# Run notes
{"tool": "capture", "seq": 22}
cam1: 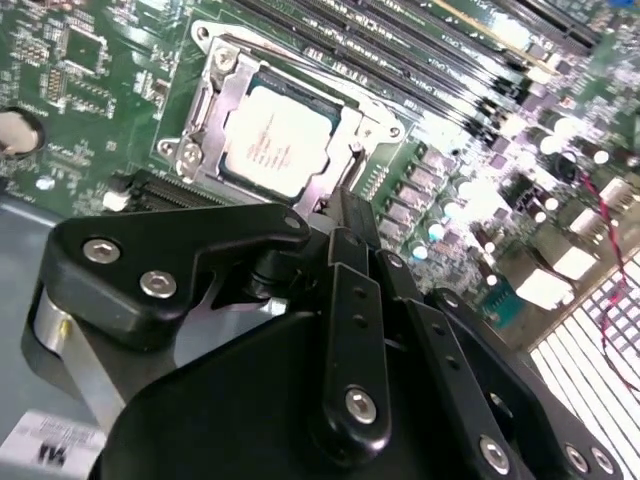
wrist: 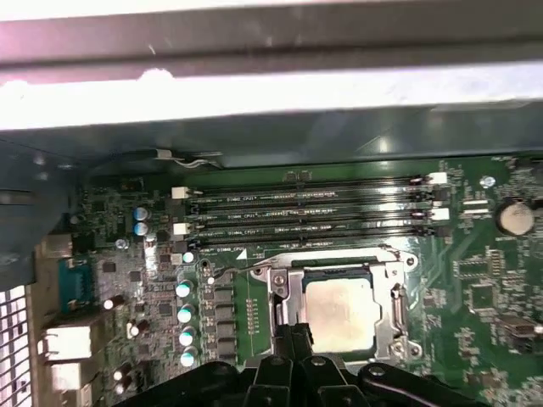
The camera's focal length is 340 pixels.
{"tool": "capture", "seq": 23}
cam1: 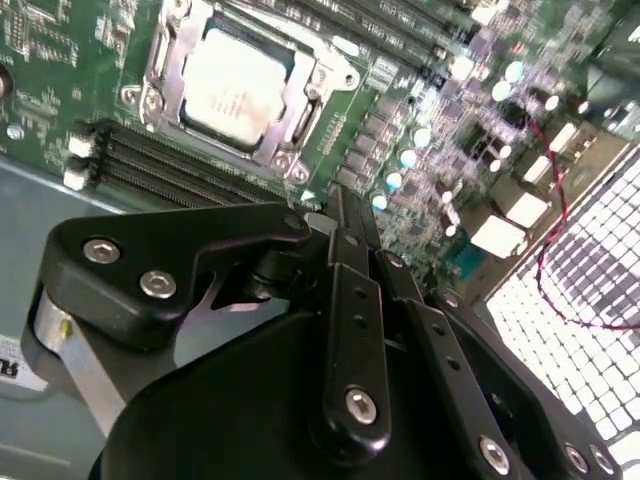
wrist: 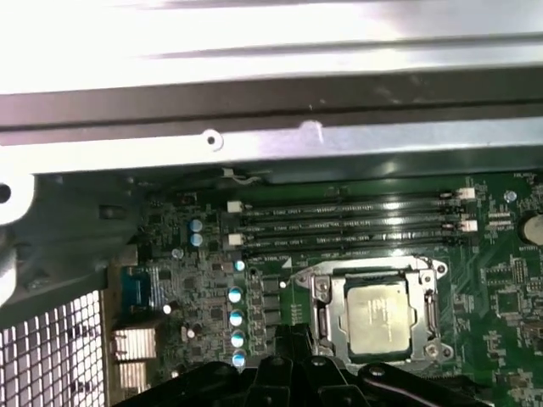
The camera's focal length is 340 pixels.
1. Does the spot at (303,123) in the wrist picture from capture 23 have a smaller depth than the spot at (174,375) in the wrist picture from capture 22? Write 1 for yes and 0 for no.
1
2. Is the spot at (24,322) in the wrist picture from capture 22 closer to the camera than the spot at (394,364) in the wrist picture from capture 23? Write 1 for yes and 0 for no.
1
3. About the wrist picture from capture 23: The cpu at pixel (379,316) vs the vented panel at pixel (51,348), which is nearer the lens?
The vented panel.
